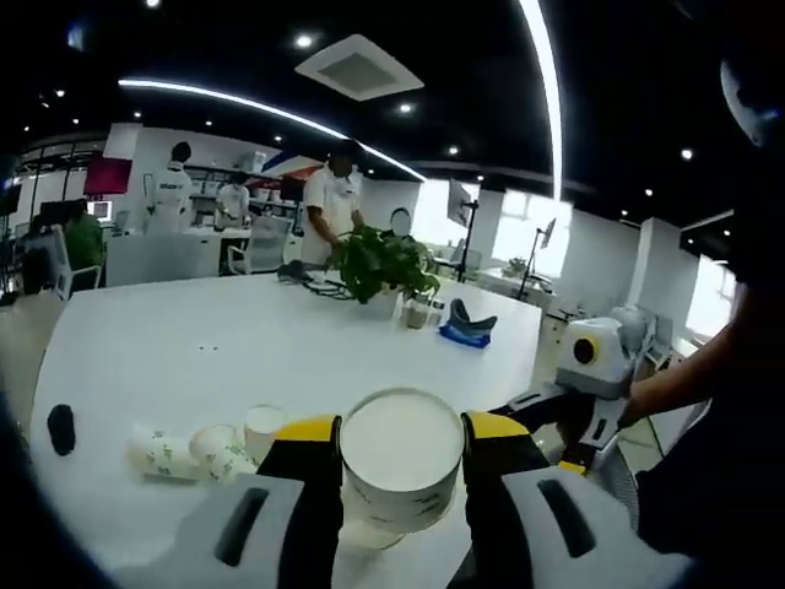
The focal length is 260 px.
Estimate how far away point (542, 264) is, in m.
4.82
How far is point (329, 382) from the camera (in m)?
0.49
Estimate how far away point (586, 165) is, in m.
3.06
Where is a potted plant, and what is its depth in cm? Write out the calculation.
Position in the image: (380, 264)
Edges: (350, 293), (420, 242)
Size in the image = √((420 − 350)² + (293 − 242)²) = 87 px
Physical size ≈ 29.5 cm
Distance from the camera = focal length × physical size / size in the image = 260 × 29.5 / 87 = 88.2 cm
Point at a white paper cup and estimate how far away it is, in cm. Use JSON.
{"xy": [401, 438], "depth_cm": 8.7}
